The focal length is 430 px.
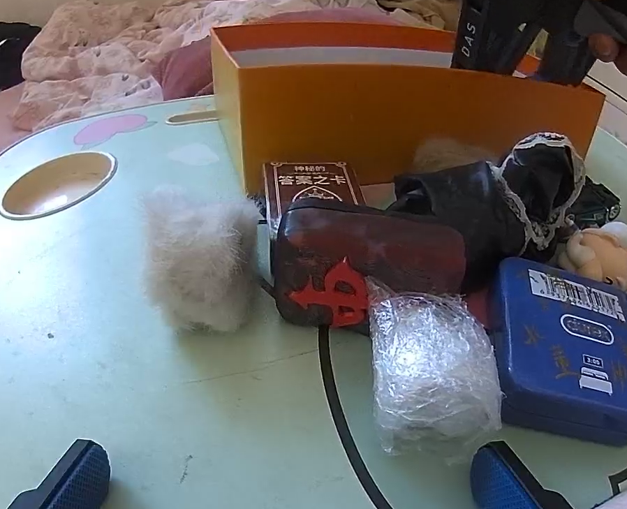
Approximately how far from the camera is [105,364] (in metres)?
0.13

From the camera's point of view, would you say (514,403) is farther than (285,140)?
No

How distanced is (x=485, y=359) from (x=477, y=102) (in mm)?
147

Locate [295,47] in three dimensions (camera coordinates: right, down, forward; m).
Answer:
(-0.010, -0.143, 0.271)

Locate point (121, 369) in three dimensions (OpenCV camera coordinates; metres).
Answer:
(-0.065, 0.037, 0.130)

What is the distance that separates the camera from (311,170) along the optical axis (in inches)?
7.23

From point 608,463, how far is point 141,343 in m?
0.17

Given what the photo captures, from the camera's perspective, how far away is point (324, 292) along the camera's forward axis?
0.14m

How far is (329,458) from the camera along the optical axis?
0.364ft

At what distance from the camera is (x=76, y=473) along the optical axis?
8.1cm

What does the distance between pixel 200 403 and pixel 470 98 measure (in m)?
0.19

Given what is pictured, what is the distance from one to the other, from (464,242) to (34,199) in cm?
23.5

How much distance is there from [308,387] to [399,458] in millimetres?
36

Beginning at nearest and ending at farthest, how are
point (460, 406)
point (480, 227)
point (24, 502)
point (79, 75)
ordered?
point (24, 502) < point (460, 406) < point (480, 227) < point (79, 75)

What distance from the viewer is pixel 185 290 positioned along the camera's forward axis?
12.7 centimetres

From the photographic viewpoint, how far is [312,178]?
0.588ft

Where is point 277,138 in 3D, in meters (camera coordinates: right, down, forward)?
(-0.015, -0.052, 0.188)

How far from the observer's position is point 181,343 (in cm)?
14.0

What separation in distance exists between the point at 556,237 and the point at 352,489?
14.1cm

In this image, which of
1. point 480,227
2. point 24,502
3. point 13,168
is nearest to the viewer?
point 24,502

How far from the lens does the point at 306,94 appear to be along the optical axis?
17.8 cm

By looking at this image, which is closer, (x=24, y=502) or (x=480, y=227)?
(x=24, y=502)
